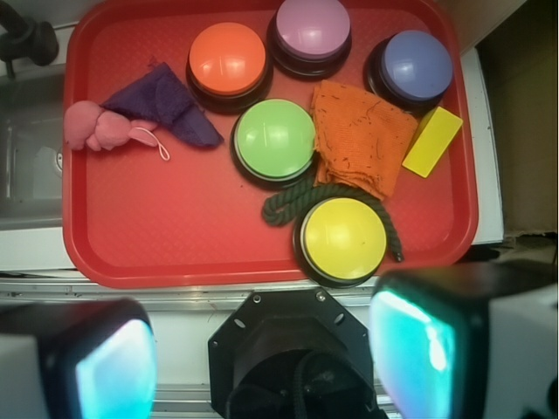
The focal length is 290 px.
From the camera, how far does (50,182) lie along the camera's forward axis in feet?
0.945

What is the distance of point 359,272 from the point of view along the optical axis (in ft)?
0.837

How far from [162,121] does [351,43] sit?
0.203 m

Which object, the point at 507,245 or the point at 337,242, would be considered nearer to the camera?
the point at 337,242

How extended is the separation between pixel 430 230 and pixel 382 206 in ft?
0.204

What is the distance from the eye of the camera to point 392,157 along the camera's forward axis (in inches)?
10.91

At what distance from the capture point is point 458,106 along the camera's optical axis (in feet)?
0.948

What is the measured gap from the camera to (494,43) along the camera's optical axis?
29.9cm

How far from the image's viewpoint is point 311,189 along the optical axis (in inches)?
10.89

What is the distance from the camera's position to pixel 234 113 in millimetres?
284

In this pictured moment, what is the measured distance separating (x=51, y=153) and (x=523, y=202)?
51.0 centimetres

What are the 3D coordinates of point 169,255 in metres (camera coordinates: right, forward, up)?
(-0.093, 0.280, -0.041)

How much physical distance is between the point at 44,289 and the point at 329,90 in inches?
13.71

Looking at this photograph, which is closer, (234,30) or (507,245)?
(234,30)

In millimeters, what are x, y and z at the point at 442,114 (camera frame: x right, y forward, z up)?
(174, 274, 98)

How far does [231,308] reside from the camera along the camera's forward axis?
0.279m

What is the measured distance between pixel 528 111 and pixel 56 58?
0.513 m

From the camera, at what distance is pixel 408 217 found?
292mm

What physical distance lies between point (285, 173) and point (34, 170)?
265 mm

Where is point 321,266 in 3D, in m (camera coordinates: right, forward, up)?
(0.050, 0.254, -0.047)
